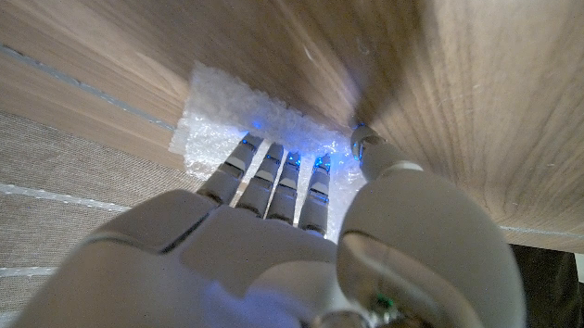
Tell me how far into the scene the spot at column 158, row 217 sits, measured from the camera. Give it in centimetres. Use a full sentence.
The spot at column 158, row 217 is at a depth of 6.2 centimetres.
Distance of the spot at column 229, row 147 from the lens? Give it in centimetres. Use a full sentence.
The spot at column 229, row 147 lies at roughly 14.4 centimetres from the camera.
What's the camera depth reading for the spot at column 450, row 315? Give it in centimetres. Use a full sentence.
The z-distance from the camera to the spot at column 450, row 315 is 3.9 centimetres.
